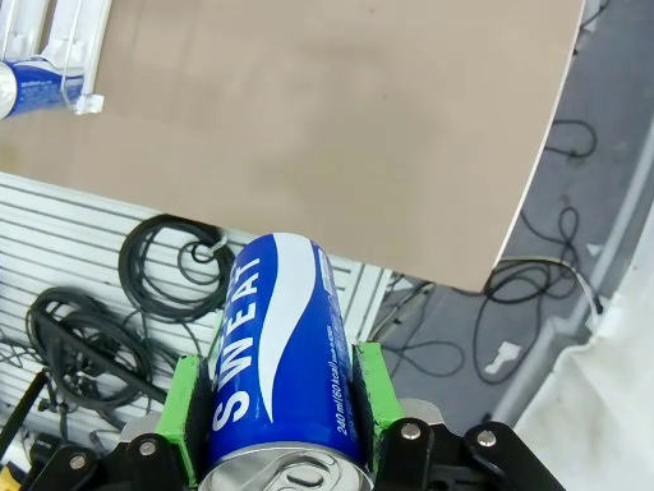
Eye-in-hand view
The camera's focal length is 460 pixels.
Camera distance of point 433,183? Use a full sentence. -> From the viewpoint of this photo, point 433,183 is 492 millimeters away.
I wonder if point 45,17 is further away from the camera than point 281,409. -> yes
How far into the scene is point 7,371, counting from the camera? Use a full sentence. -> The z-distance from the camera to point 7,371 is 729 millimeters.
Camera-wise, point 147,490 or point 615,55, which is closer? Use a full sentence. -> In the comparison between point 147,490 and point 615,55, the closer to the camera is point 147,490.
